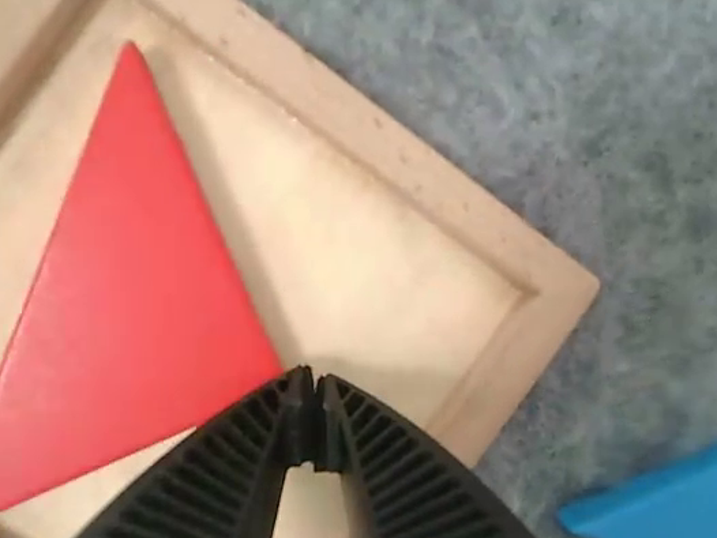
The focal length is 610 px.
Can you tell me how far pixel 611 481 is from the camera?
138 mm

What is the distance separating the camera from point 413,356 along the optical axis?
0.446 ft

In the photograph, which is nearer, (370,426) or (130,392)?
(370,426)

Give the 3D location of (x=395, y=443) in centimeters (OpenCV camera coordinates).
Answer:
(0.6, 3.0, 10.4)

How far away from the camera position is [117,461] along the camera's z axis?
131mm

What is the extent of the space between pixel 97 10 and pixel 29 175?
1.44 inches

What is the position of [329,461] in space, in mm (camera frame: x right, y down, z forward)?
(-5, 36, 114)

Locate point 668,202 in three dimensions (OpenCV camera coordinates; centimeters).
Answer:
(6.9, -1.5, 13.7)

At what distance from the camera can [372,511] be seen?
8.9 centimetres

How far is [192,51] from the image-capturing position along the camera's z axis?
0.425ft

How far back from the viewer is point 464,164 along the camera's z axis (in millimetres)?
131

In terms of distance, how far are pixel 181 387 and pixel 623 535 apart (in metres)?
0.10

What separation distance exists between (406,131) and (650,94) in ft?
0.18

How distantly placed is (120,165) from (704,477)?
0.14 metres

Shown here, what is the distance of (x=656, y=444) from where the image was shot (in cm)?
13.9

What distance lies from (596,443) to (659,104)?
7.6cm

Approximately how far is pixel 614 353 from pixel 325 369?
0.07m

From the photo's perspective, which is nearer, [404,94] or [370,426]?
[370,426]

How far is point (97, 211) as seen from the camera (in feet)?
0.42

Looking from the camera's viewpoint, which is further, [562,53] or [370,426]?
[562,53]

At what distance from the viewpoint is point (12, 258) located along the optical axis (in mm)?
129
